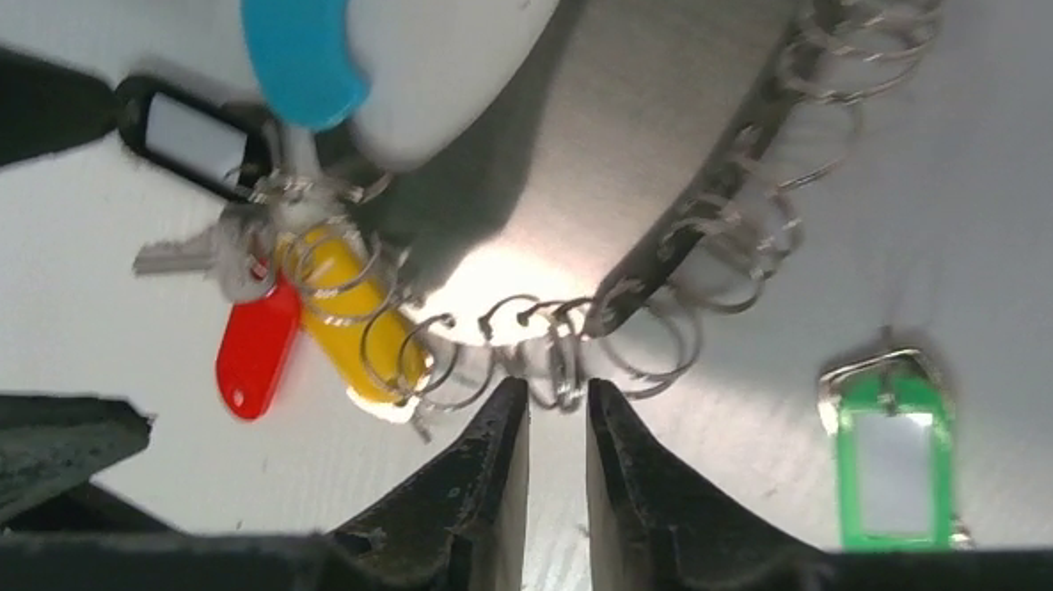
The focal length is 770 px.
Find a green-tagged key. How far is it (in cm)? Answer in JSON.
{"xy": [885, 401], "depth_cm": 15.0}
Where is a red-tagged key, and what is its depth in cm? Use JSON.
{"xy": [261, 329], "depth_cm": 19.5}
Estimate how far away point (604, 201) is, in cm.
16.1
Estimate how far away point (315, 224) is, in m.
0.185
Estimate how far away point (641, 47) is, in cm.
14.9
